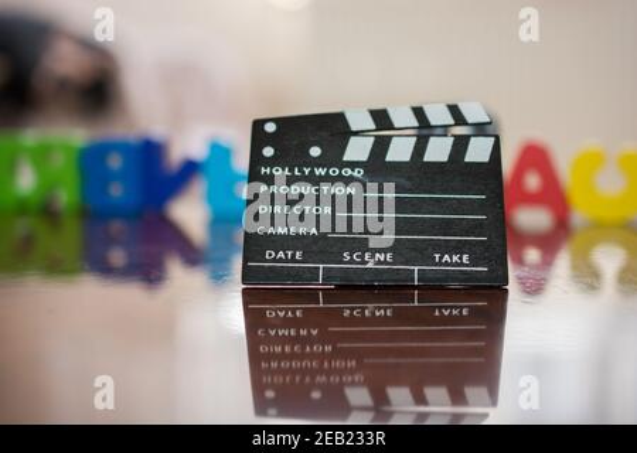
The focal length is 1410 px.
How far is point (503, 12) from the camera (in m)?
0.79
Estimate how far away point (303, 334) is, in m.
0.29
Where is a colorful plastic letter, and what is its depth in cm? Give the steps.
Position in the image: (545, 188)
Opposite edges: (523, 147), (555, 222)
Size in pixels = √((555 - 523)² + (222 - 147)²) = 82 px
Real size ≈ 3.3 cm
Depth = focal length · real size / size in pixels = 1410 · 3.3 / 82 = 56.7 cm
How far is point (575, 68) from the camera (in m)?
0.80
